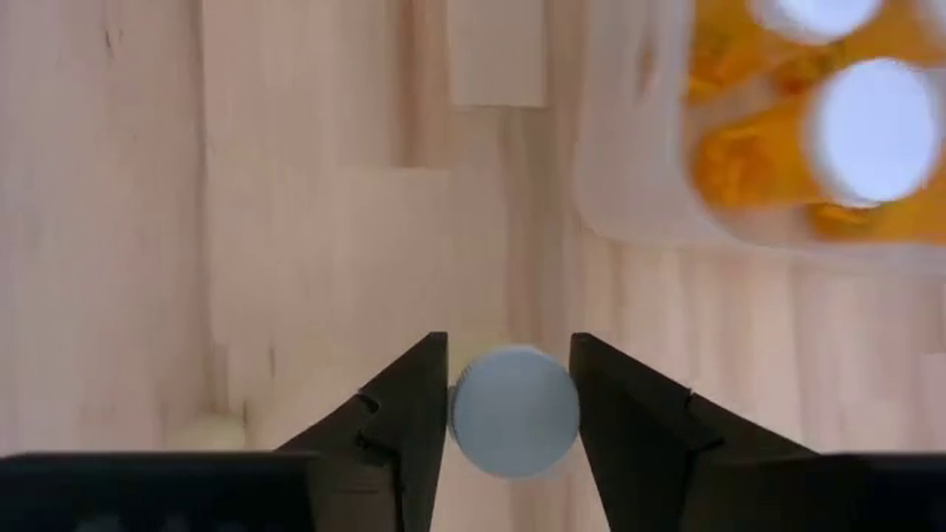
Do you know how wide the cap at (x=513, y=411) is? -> 0.9in
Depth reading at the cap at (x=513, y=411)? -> 3.3in
